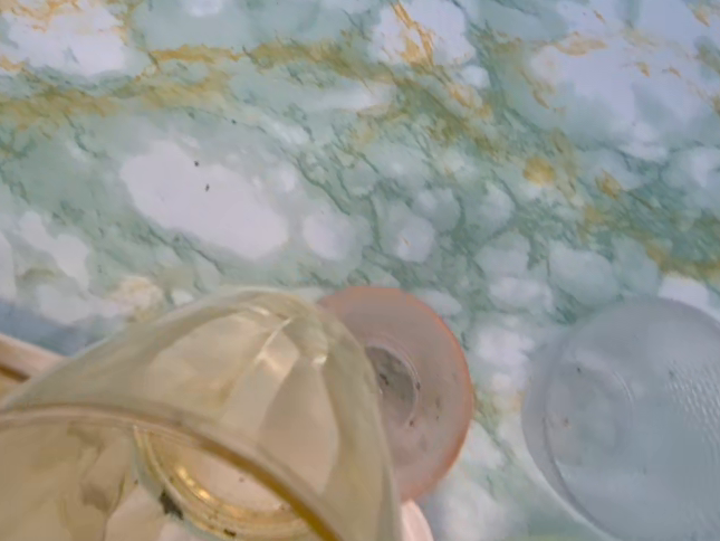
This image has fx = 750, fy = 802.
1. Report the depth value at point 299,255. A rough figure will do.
36 cm
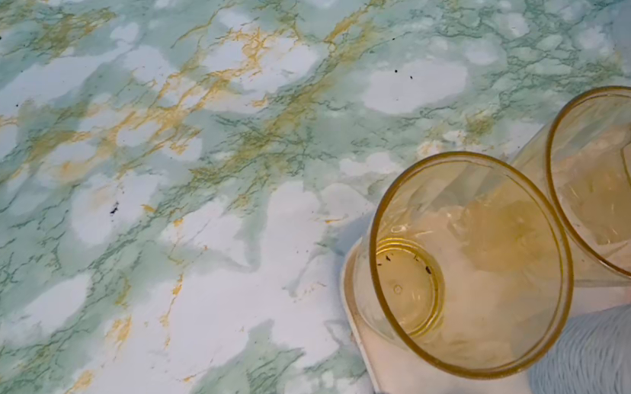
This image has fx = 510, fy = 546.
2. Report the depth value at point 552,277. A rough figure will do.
22 cm
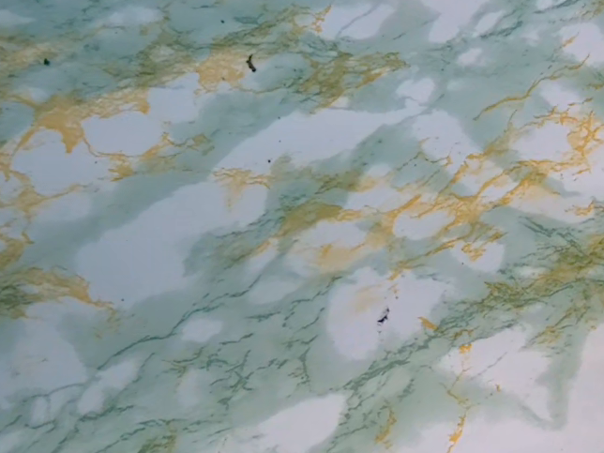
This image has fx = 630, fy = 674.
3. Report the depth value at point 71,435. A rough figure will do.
33 cm
